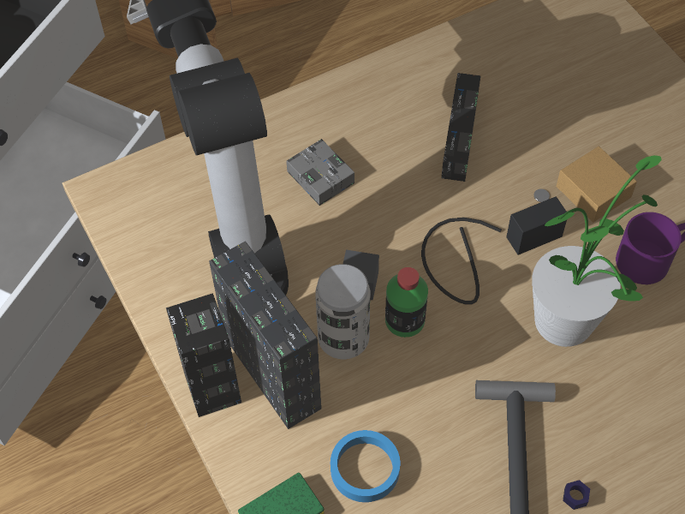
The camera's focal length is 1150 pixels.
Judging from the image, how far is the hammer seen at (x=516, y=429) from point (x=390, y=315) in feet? ~0.8 ft.
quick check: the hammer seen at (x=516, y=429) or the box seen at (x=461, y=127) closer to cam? The hammer.
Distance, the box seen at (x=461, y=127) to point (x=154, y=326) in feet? ~1.9 ft.
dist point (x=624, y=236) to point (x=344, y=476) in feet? ~1.8 ft.
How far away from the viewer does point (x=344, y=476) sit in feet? ~5.2 ft.
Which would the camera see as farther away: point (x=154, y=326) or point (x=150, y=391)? Point (x=150, y=391).
